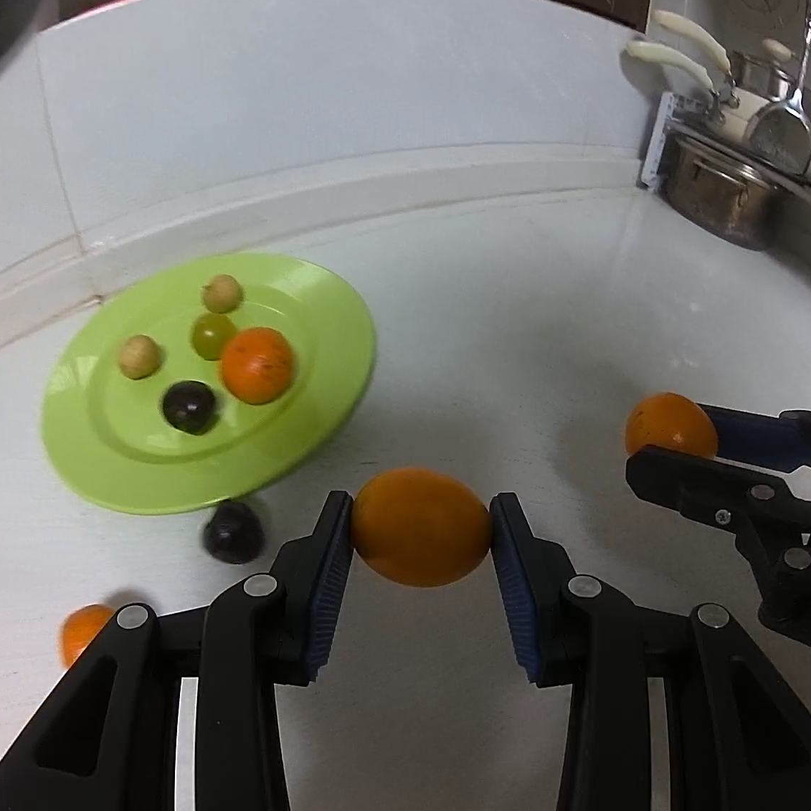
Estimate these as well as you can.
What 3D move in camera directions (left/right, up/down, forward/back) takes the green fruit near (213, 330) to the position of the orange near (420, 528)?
124 mm right / 70 mm down / 136 mm back
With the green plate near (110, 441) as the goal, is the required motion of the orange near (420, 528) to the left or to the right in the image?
left
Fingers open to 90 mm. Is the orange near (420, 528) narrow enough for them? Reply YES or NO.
YES
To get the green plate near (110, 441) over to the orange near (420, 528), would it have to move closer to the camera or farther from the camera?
closer
